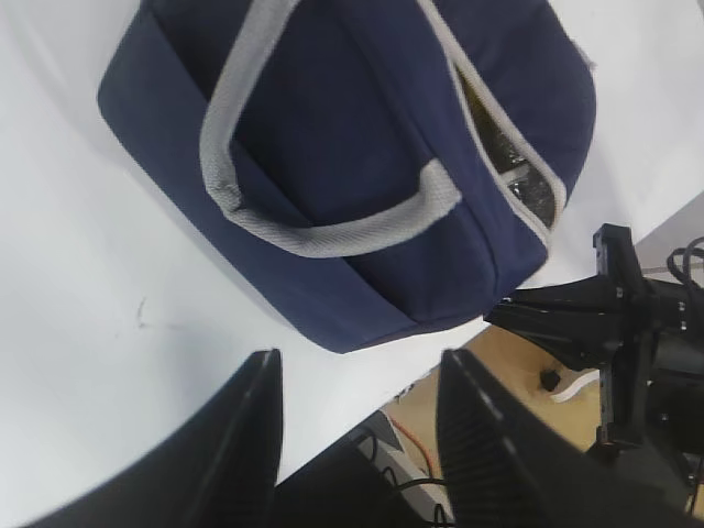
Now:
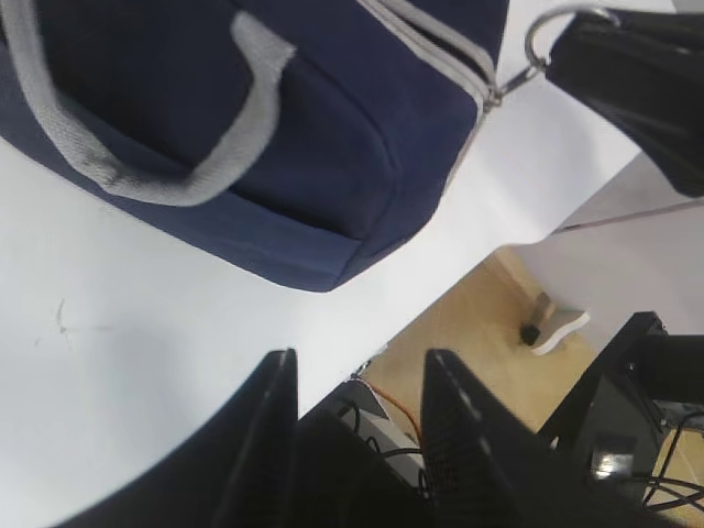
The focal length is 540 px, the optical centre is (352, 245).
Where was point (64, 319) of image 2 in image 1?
[143, 316]
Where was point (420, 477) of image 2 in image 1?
[436, 513]
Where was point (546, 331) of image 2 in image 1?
[566, 378]
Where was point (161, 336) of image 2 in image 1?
[225, 340]
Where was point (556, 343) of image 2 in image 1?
[575, 391]
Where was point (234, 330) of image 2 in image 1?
[291, 341]
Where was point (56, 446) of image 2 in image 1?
[123, 434]
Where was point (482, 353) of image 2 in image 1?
hidden
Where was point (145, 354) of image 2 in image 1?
[210, 356]
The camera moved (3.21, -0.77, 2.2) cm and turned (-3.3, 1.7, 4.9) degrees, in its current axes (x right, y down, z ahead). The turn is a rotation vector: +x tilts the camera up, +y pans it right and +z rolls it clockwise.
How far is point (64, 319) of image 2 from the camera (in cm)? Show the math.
Match in image 1: (143, 316)
Lens distortion: small
Corrected for the turn = (143, 316) rotated by (3.3, -1.7, -4.9) degrees = (131, 304)
Disparity in x = 131 - 64 = 67 px
Pixels from centre = 131 - 352 = -221 px
Depth = (focal length * move right - pixels from centre * move ahead) / disparity = (540 * 3.21 - (-221) * 2.2) / 67 = (1733.4 - (-486.2)) / 67 = 2219.6 / 67 = 33.1 cm
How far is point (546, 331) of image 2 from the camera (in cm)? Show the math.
Match in image 1: (566, 378)
Lens distortion: small
Corrected for the turn = (566, 378) rotated by (3.3, -1.7, -4.9) degrees = (554, 327)
Disparity in x = 554 - 546 = 8 px, too small to triangulate
Estimated depth: about 149.2 cm
